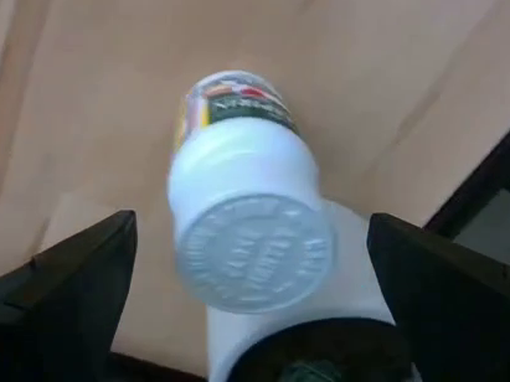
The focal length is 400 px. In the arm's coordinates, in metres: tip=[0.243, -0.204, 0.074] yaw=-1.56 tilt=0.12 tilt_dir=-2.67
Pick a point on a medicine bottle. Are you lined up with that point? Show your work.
Medicine bottle: pixel (247, 189)
Going straight down, the gripper lands at: (256, 207)
Gap right in the picture ~ -0.002 m
Gap up in the picture ~ 0.006 m
Picture right, in the arm's axes = (cos(yaw), sin(yaw)) = (cos(-1.56), sin(-1.56)) = (0.011, -1.000)
Picture up, in the arm's axes = (-sin(yaw), cos(yaw)) = (1.000, 0.011)
Move = gap right * picture right + gap up * picture up = -0.002 * (0.011, -1.000) + 0.006 * (1.000, 0.011) = (0.006, 0.002) m
New position = tip + move = (0.243, -0.204) + (0.006, 0.002) = (0.249, -0.202) m
Length of the move = sqrt(0.006**2 + 0.002**2) = 0.006 m
Lined up (within 0.02 m)? 0.006 < 0.02, so yes
